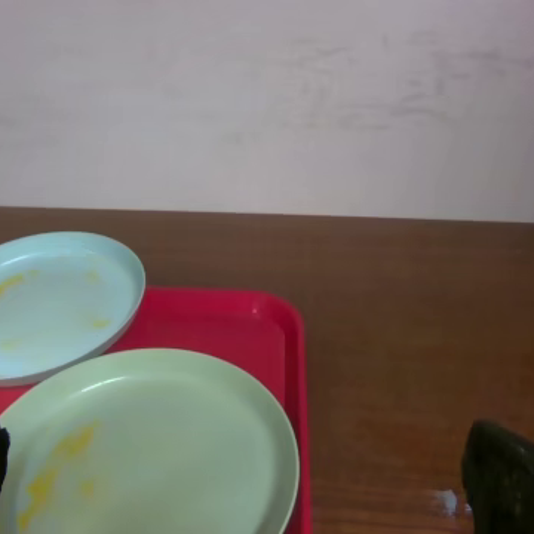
In which direction, right or left, would the plate at (30,309) travel across the frame if it were brought toward the middle?

right

Hooking the plate at (30,309) and towing it rightward across the picture would take it which way, toward the centre or away from the centre?

toward the centre

